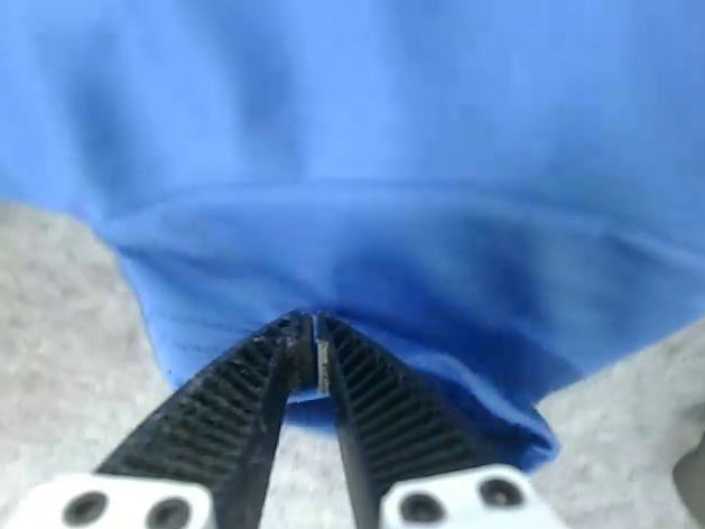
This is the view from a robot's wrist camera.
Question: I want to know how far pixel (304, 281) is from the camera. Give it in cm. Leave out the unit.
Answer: 13

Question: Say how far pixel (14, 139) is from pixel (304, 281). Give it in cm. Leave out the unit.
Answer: 7

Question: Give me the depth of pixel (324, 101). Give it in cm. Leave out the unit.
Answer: 11

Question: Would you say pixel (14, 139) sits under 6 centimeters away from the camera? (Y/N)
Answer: N

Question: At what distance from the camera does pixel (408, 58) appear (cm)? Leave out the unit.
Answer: 10

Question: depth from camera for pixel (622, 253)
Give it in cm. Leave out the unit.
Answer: 12

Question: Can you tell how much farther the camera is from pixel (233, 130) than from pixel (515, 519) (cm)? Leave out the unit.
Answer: 4

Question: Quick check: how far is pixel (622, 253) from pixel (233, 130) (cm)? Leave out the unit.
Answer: 9

